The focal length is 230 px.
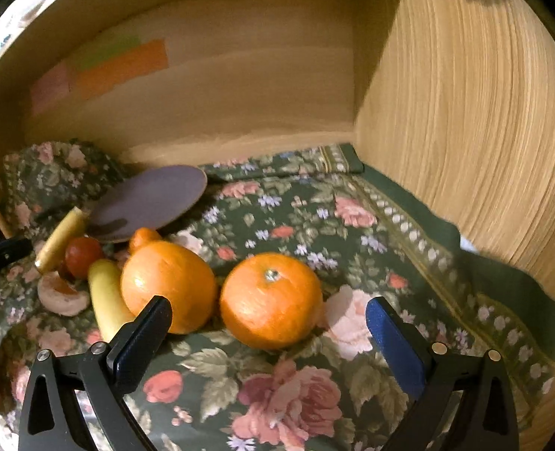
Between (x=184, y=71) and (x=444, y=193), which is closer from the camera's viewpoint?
(x=444, y=193)

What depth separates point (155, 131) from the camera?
358 millimetres

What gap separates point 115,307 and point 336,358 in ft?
0.511

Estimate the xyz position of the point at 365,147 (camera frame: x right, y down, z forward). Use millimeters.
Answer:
(142, -126, 338)

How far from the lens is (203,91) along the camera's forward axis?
32.8cm

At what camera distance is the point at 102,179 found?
0.326 m

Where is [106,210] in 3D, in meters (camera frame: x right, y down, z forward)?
(-0.261, -0.026, 0.283)

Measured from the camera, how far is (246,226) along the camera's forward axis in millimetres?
249

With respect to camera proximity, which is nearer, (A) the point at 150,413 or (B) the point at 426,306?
(A) the point at 150,413

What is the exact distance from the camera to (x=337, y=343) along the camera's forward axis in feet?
0.429

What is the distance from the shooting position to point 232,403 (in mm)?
97

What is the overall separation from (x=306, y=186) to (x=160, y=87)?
0.305 metres

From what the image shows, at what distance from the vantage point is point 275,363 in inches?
4.75

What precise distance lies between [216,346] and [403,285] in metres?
0.152

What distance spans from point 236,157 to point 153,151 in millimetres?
166

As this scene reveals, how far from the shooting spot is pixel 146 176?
34.3 centimetres

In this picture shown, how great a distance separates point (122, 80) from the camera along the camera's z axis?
11.14 inches

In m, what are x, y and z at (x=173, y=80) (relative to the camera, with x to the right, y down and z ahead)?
(-0.174, -0.250, 0.307)

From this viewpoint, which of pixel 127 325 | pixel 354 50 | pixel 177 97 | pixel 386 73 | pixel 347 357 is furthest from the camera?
pixel 177 97

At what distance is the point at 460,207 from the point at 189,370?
0.240 metres

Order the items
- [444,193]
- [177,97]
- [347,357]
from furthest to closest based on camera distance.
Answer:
[177,97] → [444,193] → [347,357]

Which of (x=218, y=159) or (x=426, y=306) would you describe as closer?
(x=426, y=306)

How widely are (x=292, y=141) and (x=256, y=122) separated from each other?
0.073m
